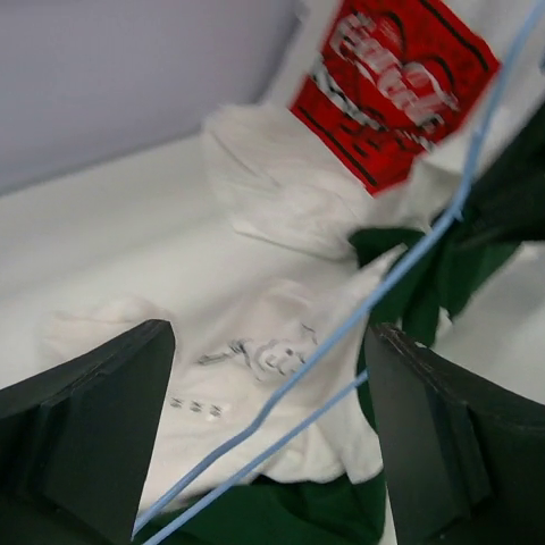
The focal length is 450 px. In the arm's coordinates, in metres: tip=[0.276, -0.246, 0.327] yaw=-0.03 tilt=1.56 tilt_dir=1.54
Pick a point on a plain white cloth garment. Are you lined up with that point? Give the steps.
Plain white cloth garment: at (254, 345)
Where the gripper would land if it went straight down: (224, 506)
Offset right in the image: about 0.019 m
Offset up in the image: about 0.149 m
Image right, in the arm's axes = (cos(yaw), sin(yaw)) = (cos(-0.03), sin(-0.03)) = (1.000, -0.030)
Image up, in the arm's axes = (-sin(yaw), cos(yaw)) = (0.030, 1.000)
Move = offset right * image right + offset up * image up = 0.019 * (1.000, -0.030) + 0.149 * (0.030, 1.000) = (0.023, 0.148) m
Goal = tip + move = (0.276, -0.246) + (0.023, 0.148) = (0.299, -0.098) m
Length of the move = sqrt(0.023^2 + 0.148^2) = 0.150 m
Lined up (within 0.02 m)? 0.150 >= 0.02, so no
